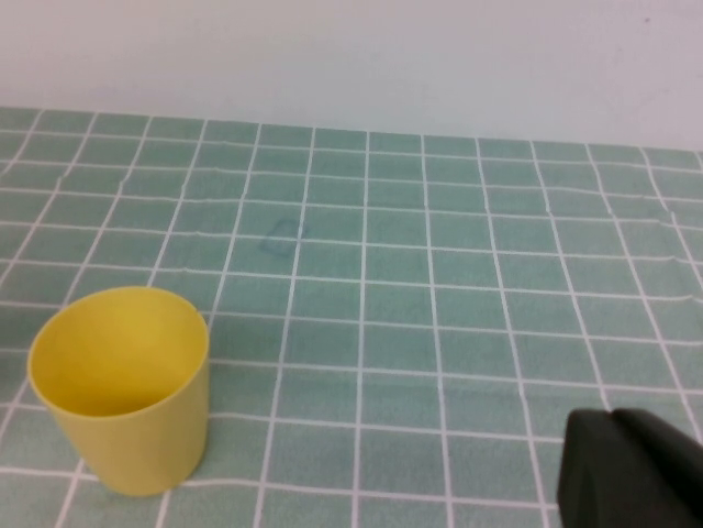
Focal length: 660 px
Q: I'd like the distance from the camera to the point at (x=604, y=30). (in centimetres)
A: 54.2
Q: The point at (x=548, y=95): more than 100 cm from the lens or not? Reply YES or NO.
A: NO
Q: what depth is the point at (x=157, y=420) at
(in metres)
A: 0.288
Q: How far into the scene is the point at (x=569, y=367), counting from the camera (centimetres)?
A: 42.0
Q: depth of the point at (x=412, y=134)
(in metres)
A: 0.613
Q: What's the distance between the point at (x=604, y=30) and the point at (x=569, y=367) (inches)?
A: 11.5
